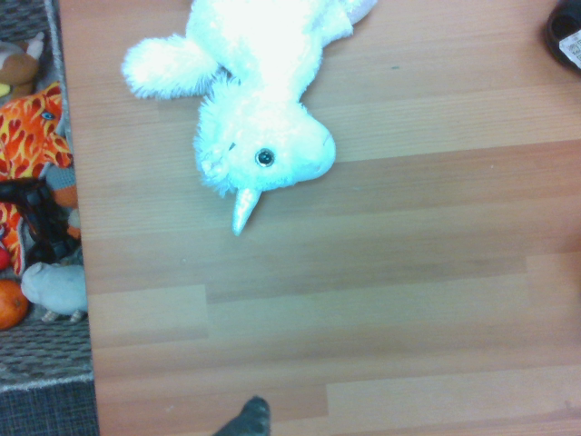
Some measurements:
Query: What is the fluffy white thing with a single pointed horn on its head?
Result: It is a plush unicorn toy.
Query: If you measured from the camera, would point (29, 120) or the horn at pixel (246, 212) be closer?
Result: horn at pixel (246, 212)
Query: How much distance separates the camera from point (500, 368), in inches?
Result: 16.8
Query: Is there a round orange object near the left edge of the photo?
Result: Yes, there is.
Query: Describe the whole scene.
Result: A fluffy white unicorn plush lies upside down in view on a light wooden surface with a plank pattern. Along the left edge, several colorful items, including a flame-patterned one and a small grey toy animal, sit on a grey woven surface. A dark tip pokes in at the bottom, and part of a black object shows in the top right corner.
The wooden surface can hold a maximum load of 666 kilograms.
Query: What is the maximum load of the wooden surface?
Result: The wooden surface can hold a maximum load of 666 kilograms.
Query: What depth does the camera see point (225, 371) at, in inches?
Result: 16.9
